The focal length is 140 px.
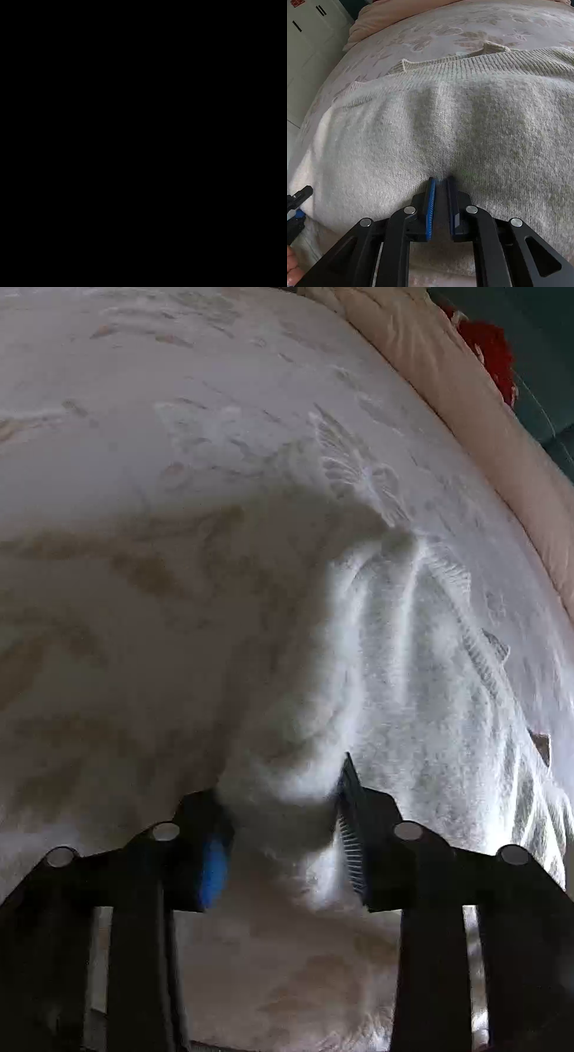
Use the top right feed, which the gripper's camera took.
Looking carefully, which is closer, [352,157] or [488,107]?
[488,107]

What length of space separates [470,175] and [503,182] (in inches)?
0.93

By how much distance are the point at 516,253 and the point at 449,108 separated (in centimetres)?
11.3

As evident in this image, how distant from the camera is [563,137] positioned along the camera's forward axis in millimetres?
69

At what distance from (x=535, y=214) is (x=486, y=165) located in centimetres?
4.9

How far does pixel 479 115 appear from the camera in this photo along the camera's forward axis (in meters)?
0.105

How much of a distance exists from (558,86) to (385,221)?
178mm

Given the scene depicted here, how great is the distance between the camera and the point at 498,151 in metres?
0.088

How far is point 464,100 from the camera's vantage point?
0.117 m

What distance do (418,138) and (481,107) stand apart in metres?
0.058

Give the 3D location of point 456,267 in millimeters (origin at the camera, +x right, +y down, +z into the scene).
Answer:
(15, 86, 68)

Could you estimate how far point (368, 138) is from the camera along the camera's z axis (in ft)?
0.439

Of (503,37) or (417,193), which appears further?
(503,37)

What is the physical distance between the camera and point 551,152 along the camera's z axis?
7.1 cm

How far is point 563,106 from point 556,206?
0.079 metres

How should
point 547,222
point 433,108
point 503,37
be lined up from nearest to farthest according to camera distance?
point 547,222 < point 433,108 < point 503,37

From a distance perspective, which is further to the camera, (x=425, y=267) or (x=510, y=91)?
(x=510, y=91)

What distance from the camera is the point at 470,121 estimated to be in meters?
0.107

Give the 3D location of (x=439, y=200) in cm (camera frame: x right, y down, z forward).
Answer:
(0.6, 3.9, 9.3)

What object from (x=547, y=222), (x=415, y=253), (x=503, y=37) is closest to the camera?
(x=547, y=222)

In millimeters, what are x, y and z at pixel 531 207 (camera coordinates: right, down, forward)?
(63, 40, 65)

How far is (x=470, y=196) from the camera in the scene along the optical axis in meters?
0.088

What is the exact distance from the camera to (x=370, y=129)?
139mm
